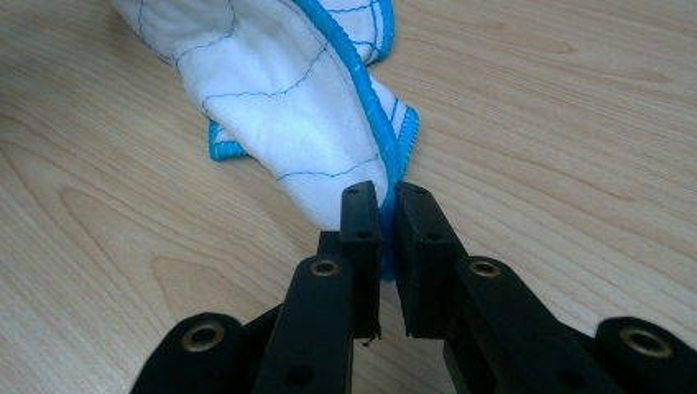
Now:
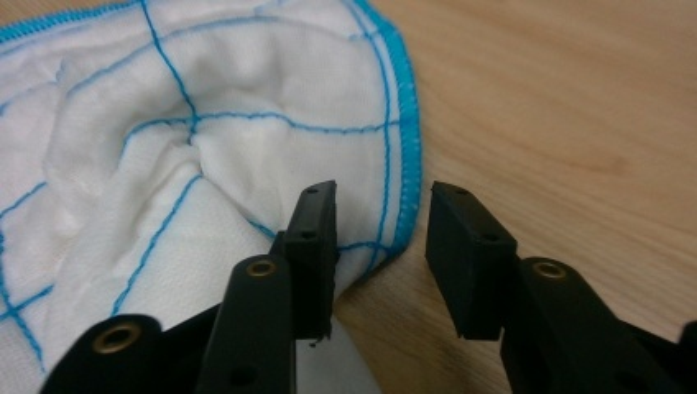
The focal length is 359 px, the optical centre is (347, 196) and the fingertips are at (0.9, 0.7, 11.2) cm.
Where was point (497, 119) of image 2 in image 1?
[435, 8]
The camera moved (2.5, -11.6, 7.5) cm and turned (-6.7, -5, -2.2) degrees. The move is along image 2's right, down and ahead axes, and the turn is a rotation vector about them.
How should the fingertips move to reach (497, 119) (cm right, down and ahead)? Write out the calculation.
Match in image 1: (435, 8)
Lens distortion: small
With the camera's turn undone = (435, 8) rotated by (6.7, 5, 2.2) degrees = (486, -51)
Parallax in y = -51 - 119 = -170 px
Pixels from centre = -51 - 196 = -247 px
Depth = (focal length * move down - pixels from centre * move ahead) / parallax = (359 * (-11.6) - (-247) * 7.5) / (-170) = (-4164.4 - (-1852.5)) / (-170) = -2311.9 / (-170) = 13.6 cm
Right of the camera = (x - centre x) * depth / focal length = (497 - 347) * 13.6 / 359 = 5.7 cm
Down from the camera = (y - centre y) * depth / focal length = (119 - 196) * 13.6 / 359 = -2.9 cm
Offset = (right, down, depth) - fingertips = (5.7, -2.9, 13.6) - (0.9, 0.7, 11.2) = (4.8, -3.6, 2.4) cm
Would the fingertips close on that exact spot? no
